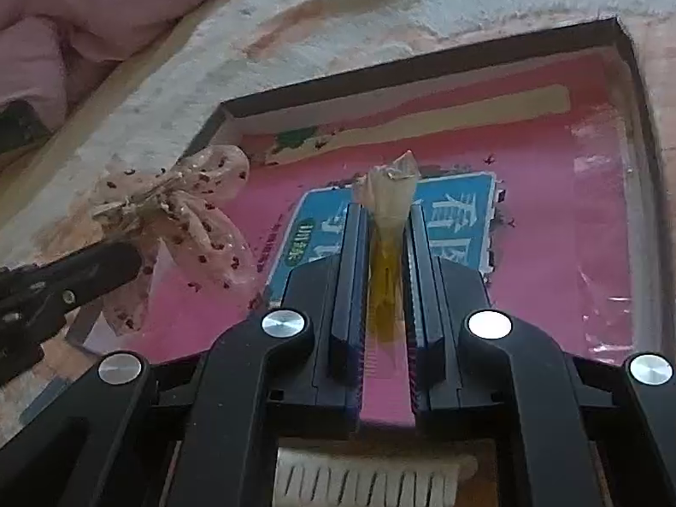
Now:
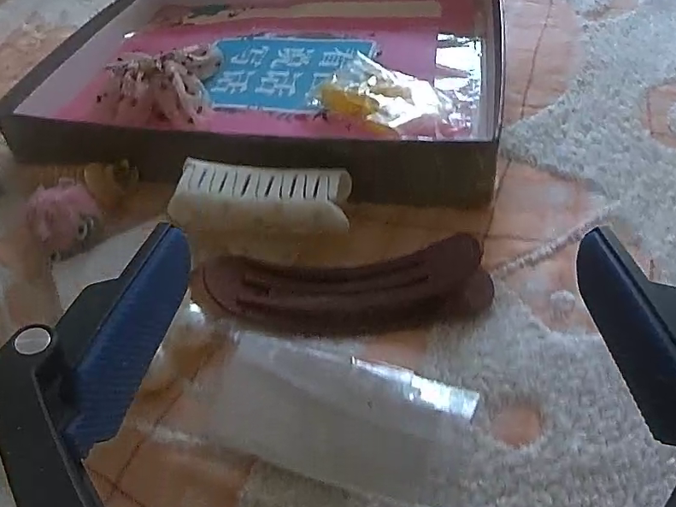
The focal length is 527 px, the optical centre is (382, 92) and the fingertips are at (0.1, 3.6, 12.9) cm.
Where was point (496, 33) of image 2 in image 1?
[647, 137]
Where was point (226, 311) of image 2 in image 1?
out of view
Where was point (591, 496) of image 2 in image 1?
out of view
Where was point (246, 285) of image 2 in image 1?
out of view
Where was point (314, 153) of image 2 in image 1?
[426, 433]
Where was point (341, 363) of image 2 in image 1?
out of view
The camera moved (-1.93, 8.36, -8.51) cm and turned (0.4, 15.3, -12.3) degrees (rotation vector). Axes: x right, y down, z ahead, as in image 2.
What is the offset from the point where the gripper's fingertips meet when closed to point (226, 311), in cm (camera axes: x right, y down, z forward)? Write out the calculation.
Match in image 1: out of view, so can't triangulate
Estimated depth ≈ 17.7 cm
Right of the camera ≈ -5.8 cm
Down from the camera ≈ 8.1 cm
Offset = (right, down, depth) − fingertips = (-5.8, 8.1, 17.7) − (0.1, 3.6, 12.9) = (-5.9, 4.5, 4.8) cm
Between the fingers? no
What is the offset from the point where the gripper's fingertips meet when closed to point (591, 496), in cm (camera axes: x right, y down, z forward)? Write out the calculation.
Match in image 1: out of view, so can't triangulate
Estimated depth ≈ 11.4 cm
Right of the camera ≈ 6.3 cm
Down from the camera ≈ 12.2 cm
Offset = (right, down, depth) − fingertips = (6.3, 12.2, 11.4) − (0.1, 3.6, 12.9) = (6.2, 8.6, -1.5) cm
Between the fingers? no
